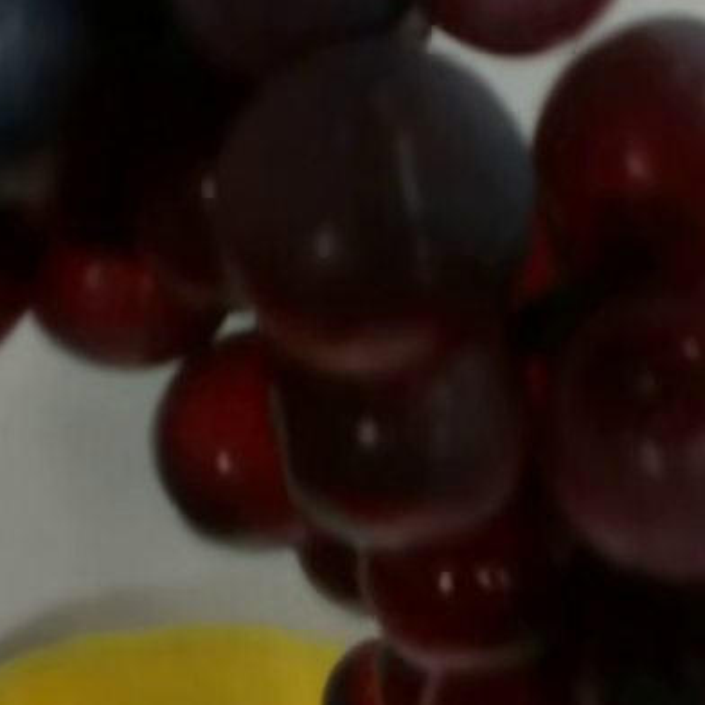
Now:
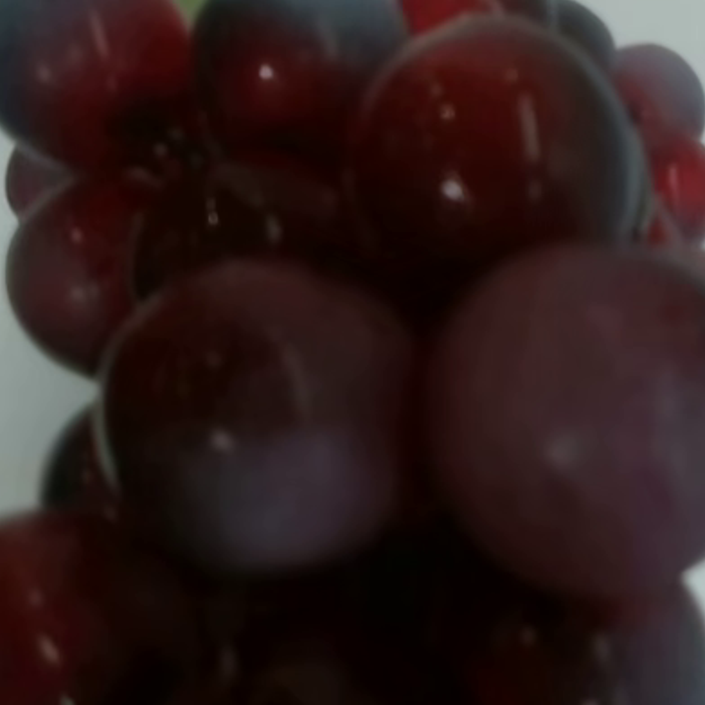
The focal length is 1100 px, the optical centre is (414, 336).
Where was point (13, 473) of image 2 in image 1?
[42, 459]
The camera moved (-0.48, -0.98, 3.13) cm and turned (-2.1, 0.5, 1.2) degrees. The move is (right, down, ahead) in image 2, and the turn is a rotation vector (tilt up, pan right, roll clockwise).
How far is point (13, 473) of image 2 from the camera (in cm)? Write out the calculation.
Same point in image 1: (42, 459)
Lens distortion: small
Corrected for the turn = (42, 459) rotated by (2.1, -0.5, -1.2) degrees = (35, 426)
Disparity in y = 426 − 473 = -47 px
Pixels from centre = 426 − 336 = 90 px
Depth = (focal length × move down − pixels from centre × move ahead) / disparity = (1100 × (-0.98) − 90 × 3.13) / (-47) = (-1078 − 281.7) / (-47) = -1359.7 / (-47) = 28.9 cm
